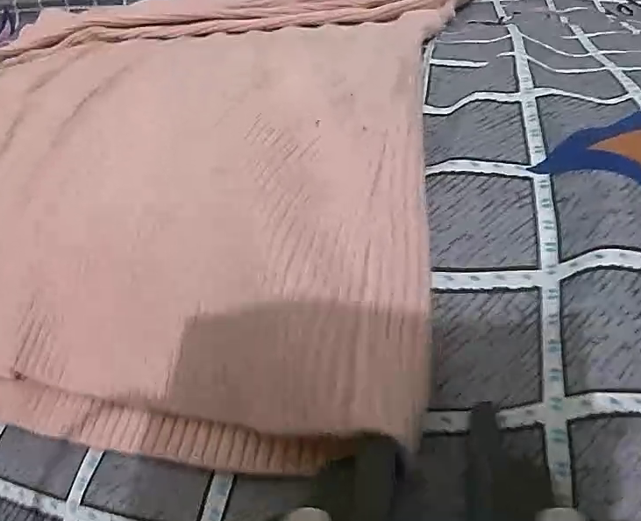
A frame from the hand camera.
Q1. Does the point at 356,482 lie farther from the camera than the point at 213,158? Write 1 for yes and 0 for no.
A1. 0

Q2. Estimate depth: the point at 625,353.
A2. The point at 625,353 has a depth from the camera of 11.8 centimetres.

Q3. Judge whether the point at 282,277 lies more than 6 centimetres away from the camera. Write 1 for yes and 0 for no.
A3. 1

Q4. Need to know the nearer one: the point at 47,131 or the point at 417,436.
A4. Of the point at 47,131 and the point at 417,436, the one in front from the camera's view is the point at 417,436.

Q5. is the camera less than 7 centimetres away from the point at 477,222
Write 1 for yes and 0 for no.
A5. 0

Q6. What distance is there between the point at 625,353 and the point at 477,222?
A6. The distance of the point at 625,353 from the point at 477,222 is about 5.6 centimetres.

